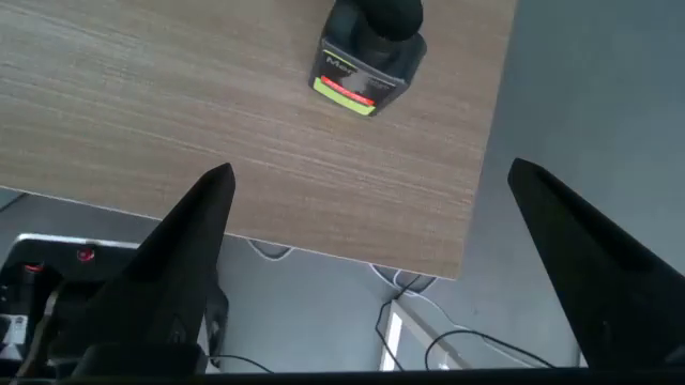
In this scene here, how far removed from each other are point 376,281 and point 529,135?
711 millimetres

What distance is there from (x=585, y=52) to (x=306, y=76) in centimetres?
135.4

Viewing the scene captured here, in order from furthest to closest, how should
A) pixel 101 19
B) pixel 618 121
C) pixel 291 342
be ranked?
pixel 618 121 → pixel 291 342 → pixel 101 19

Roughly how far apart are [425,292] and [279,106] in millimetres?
978

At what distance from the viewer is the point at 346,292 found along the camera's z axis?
1.03 metres

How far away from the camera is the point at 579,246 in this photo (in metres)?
0.09

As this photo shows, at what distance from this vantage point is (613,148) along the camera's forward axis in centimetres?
124.2

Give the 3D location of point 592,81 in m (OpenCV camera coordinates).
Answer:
(0.885, -0.384, 1.231)

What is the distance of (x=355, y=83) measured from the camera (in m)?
0.24

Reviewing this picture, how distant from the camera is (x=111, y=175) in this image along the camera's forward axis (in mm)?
258

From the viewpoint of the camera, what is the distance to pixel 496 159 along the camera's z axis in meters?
1.16

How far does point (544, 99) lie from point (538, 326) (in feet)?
2.60

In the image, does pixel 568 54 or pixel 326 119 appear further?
pixel 568 54

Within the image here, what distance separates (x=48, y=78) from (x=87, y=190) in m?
0.08

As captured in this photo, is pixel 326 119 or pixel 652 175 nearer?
pixel 326 119

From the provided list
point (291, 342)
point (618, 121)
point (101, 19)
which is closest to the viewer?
point (101, 19)

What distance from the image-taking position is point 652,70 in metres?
1.29

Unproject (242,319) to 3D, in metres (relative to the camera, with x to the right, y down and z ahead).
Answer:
(-0.278, 0.361, 0.974)

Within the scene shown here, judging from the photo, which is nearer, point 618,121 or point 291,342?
point 291,342

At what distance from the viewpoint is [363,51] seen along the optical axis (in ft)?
0.67

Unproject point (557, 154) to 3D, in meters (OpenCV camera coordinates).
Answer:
(0.736, -0.123, 1.194)

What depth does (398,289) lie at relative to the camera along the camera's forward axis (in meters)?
1.07

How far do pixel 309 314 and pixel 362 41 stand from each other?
932 mm
